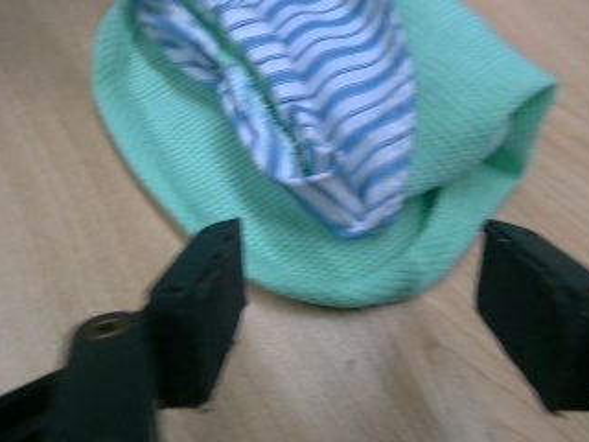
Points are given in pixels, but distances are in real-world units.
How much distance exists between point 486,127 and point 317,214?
0.06 meters

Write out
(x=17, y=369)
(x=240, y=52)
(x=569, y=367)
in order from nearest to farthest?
1. (x=569, y=367)
2. (x=17, y=369)
3. (x=240, y=52)

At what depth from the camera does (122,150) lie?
0.486 ft

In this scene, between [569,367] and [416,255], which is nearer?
[569,367]

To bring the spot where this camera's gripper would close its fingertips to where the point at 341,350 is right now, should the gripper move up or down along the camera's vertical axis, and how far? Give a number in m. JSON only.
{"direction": "down", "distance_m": 0.032}

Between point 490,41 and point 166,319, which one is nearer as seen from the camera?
point 166,319

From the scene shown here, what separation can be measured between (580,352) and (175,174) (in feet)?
0.43

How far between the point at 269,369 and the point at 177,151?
0.279ft

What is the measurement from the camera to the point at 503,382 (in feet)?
0.39

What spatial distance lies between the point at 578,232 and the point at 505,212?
0.03 meters

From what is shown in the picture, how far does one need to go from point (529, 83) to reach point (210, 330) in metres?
0.12

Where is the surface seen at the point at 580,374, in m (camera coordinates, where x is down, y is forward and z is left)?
(0.027, 0.065, -0.049)

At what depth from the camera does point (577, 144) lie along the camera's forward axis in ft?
0.53

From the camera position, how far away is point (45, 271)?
13.2 centimetres

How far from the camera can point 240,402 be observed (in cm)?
11.6

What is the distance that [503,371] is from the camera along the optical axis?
12.1 cm

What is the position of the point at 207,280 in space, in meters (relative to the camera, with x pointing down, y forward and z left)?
(0.011, 0.073, 0.016)

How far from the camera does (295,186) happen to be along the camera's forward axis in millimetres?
122

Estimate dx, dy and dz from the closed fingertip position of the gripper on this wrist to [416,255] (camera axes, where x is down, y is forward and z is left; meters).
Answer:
(0.003, 0.019, -0.023)

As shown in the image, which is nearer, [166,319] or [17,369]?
[166,319]

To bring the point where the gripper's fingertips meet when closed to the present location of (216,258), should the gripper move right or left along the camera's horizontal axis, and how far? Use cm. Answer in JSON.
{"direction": "left", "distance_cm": 3.3}

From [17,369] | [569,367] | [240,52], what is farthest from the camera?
[240,52]

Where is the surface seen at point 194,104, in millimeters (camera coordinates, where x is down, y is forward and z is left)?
(-46, 162, 39)

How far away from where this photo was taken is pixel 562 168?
155mm

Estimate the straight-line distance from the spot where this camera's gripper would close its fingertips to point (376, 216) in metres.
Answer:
0.02

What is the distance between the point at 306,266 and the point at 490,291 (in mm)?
58

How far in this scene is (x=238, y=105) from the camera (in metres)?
0.14
